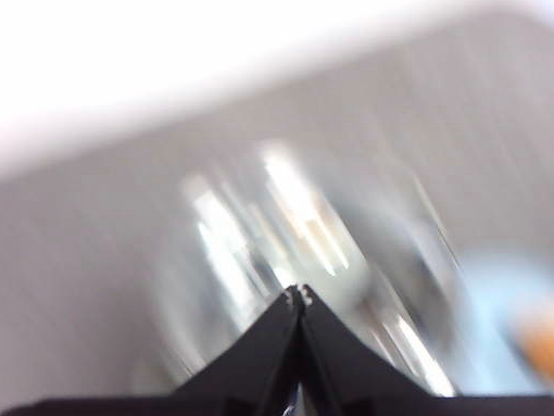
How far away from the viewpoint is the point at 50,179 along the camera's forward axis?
0.699 m

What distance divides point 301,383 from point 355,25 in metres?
0.920

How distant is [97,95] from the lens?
0.780 m

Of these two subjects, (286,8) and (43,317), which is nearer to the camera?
(43,317)

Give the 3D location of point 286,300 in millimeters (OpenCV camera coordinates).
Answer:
(2, 22, 119)

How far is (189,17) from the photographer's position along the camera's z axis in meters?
0.776

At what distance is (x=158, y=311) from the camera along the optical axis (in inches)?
21.14

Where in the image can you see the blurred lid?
(301, 255)

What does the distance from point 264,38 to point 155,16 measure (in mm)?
206

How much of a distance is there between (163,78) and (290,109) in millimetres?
220

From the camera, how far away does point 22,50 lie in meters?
0.681

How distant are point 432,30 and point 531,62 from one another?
18.5cm

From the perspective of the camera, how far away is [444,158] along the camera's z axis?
685mm

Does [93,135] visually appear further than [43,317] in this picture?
Yes

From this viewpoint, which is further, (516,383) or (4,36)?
(4,36)

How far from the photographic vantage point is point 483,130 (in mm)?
719

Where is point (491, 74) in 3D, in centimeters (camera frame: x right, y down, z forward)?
(35.9, -22.4, 81.2)

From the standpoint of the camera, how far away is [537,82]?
0.792 m
